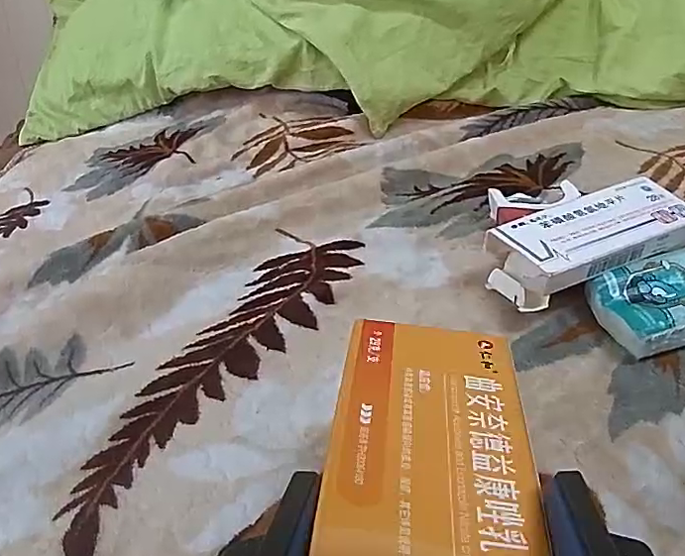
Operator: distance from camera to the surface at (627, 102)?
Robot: I'd say 55 cm.
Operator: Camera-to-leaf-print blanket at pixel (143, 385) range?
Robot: Looks like 28 cm.
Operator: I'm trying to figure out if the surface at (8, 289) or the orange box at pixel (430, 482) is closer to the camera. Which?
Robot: The nearer one is the orange box at pixel (430, 482).
